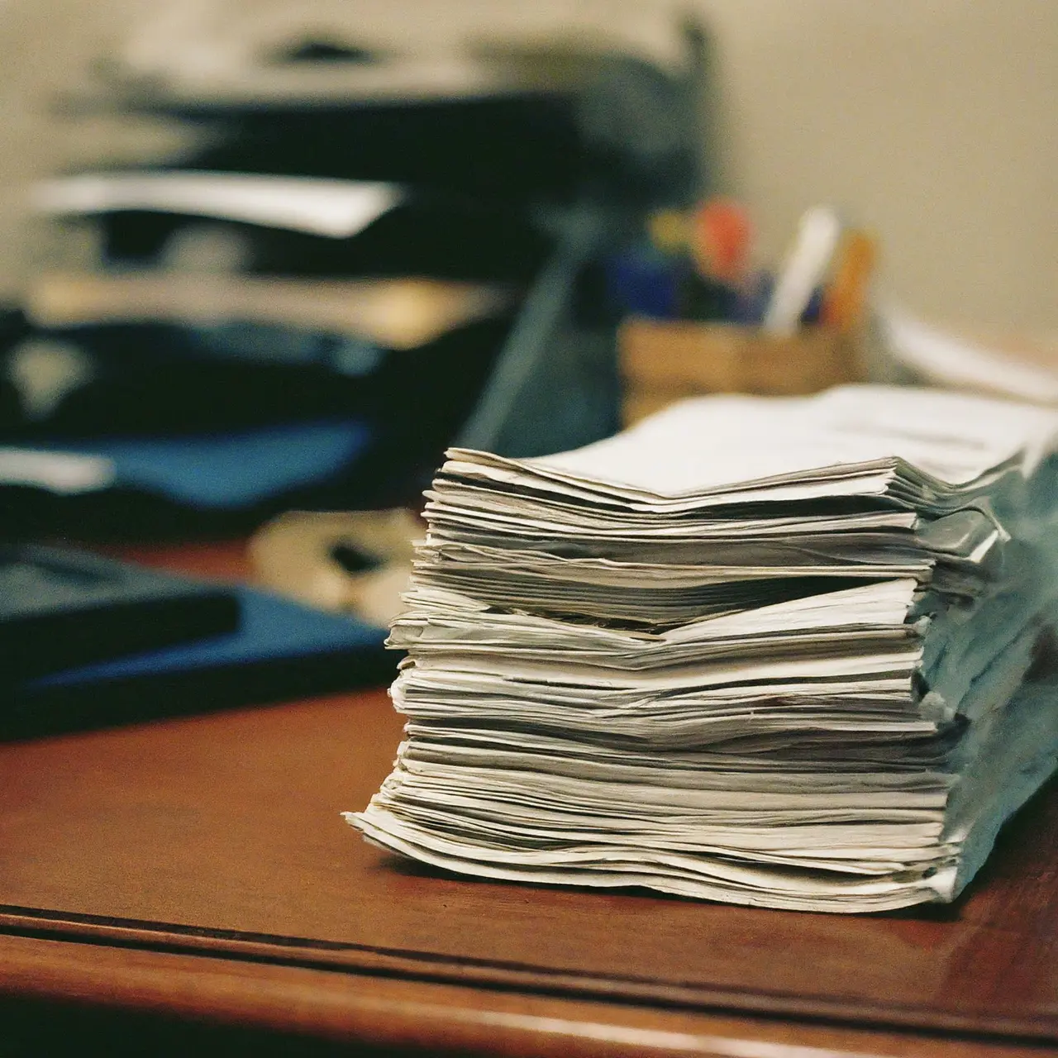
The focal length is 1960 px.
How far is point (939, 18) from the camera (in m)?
1.10
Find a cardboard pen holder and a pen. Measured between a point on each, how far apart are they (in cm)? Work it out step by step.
Cardboard pen holder: pixel (726, 362), depth ≈ 98.2 cm
Pen: pixel (802, 269), depth ≈ 100.4 cm
Difference in the image plane ≈ 6.5 cm
Depth difference = 100.4 − 98.2 = 2.2 cm
Total distance = √(difference in the image plane² + depth difference²) = √(6.5² + 2.2²) = 6.9 cm
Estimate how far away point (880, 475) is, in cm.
60.8
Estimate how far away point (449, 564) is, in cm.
64.4
